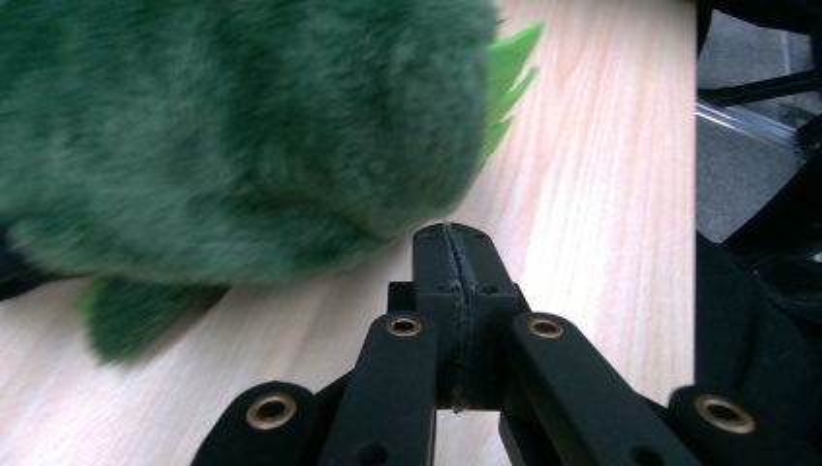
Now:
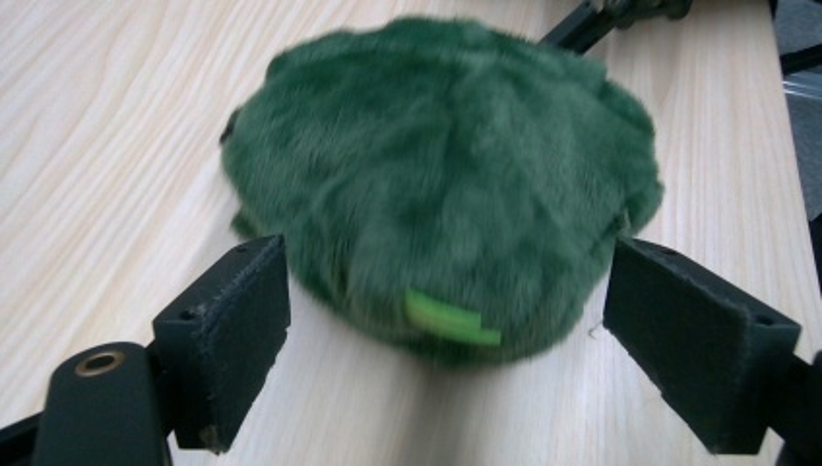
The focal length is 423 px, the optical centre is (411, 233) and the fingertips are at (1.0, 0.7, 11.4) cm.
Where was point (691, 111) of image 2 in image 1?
[593, 96]
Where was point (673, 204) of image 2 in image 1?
[553, 195]
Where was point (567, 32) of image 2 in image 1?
out of view
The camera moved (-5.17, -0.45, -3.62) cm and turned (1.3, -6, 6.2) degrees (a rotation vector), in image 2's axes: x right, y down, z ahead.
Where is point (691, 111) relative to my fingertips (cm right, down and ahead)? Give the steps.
Match in image 1: (593, 96)
Lens distortion: small
Corrected for the turn = (593, 96) rotated by (-1.3, 6, -6.2) degrees = (630, 78)
Disparity in x = 630 - 691 = -61 px
Pixels from centre = 630 - 411 = 219 px
Depth = (focal length * move right - pixels from centre * move ahead) / disparity = (423 * (-5.17) - 219 * (-3.62)) / (-61) = (-2186.91 - (-792.78)) / (-61) = -1394.13 / (-61) = 22.9 cm
Right of the camera ~ 15.3 cm
Down from the camera ~ -6.7 cm
Offset = (right, down, depth) - fingertips = (15.3, -6.7, 22.9) - (1.0, 0.7, 11.4) = (14.3, -7.4, 11.5) cm
Between the fingers? no
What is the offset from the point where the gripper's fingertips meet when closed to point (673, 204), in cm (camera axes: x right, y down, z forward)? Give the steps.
Match in image 1: (553, 195)
Lens distortion: small
Corrected for the turn = (553, 195) rotated by (-1.3, 6, -6.2) degrees = (599, 185)
Disparity in x = 599 - 673 = -74 px
Pixels from centre = 599 - 411 = 188 px
Depth = (focal length * move right - pixels from centre * move ahead) / disparity = (423 * (-5.17) - 188 * (-3.62)) / (-74) = (-2186.91 - (-680.56)) / (-74) = -1506.35 / (-74) = 20.4 cm
Right of the camera ~ 12.8 cm
Down from the camera ~ -1.4 cm
Offset = (right, down, depth) - fingertips = (12.8, -1.4, 20.4) - (1.0, 0.7, 11.4) = (11.8, -2.1, 9.0) cm
Between the fingers? no
